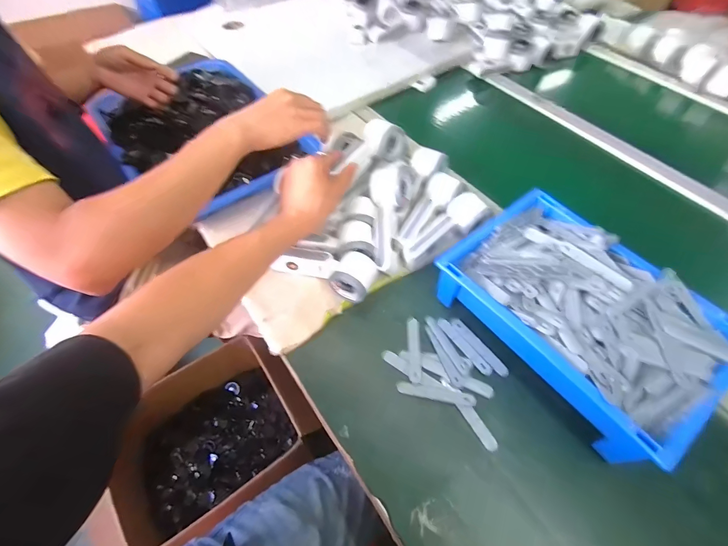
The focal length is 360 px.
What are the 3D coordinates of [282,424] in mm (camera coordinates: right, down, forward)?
(-228, 426, 998)

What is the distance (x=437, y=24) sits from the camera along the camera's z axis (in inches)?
36.17

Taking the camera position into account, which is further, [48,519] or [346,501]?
[346,501]

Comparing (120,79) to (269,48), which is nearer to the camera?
(120,79)

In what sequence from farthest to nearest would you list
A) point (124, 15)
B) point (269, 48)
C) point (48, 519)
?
point (124, 15) → point (269, 48) → point (48, 519)

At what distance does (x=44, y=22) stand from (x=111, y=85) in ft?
4.754

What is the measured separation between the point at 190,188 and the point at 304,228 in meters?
0.142

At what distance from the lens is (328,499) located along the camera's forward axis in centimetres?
55.8

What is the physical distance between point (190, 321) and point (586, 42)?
120.5 cm

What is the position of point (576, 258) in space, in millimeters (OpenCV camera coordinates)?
(271, -19, 454)

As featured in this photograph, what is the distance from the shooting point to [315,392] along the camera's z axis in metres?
0.459

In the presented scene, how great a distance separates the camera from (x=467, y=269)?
47.8cm

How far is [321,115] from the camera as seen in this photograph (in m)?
0.532

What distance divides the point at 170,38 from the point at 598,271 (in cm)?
109.6

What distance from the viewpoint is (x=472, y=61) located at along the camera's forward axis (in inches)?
34.41

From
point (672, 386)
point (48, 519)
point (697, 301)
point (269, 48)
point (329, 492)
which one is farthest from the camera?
point (269, 48)

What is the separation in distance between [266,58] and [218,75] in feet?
0.870

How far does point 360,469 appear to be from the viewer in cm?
40.7

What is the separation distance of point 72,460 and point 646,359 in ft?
1.758

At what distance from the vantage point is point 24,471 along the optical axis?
23.0 centimetres

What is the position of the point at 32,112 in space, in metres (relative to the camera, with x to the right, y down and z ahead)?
(-0.460, -0.223, 0.493)

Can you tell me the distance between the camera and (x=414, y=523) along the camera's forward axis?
37.8 centimetres
